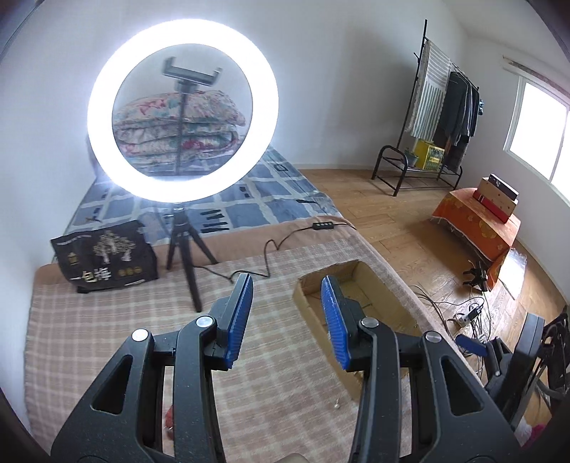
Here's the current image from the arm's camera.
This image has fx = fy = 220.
Going straight from the surface at [175, 71] to the surface at [435, 153] covers 2.37 m.
As the crow flies, the surface at [314, 47] to the surface at [372, 224] is 1.37 m.
For the surface at [402, 165] versus the surface at [141, 171], the deeper object is the surface at [402, 165].
The z-distance from the camera to the surface at [435, 153] is 1.79 m.
In this image, the depth of the surface at [314, 47] is roughly 1.23 m.
The surface at [372, 224] has a depth from the camera of 1.35 m.
distance from the surface at [337, 44] to the surface at [141, 171] is roughly 1.77 m
